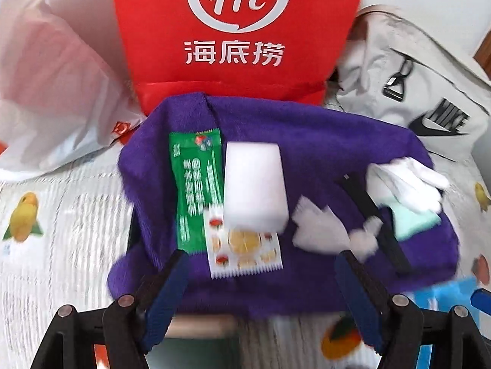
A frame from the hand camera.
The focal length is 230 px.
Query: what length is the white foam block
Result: 8.1 cm
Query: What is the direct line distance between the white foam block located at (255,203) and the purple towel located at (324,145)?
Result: 13.6 cm
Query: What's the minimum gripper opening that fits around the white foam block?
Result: 4.9 cm
